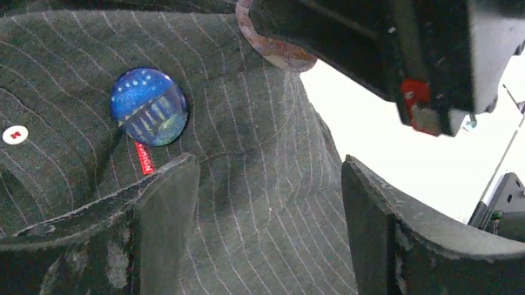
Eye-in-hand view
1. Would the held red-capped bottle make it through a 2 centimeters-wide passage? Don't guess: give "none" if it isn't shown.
none
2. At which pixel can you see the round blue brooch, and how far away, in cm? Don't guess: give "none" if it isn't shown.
column 148, row 106, 19 centimeters
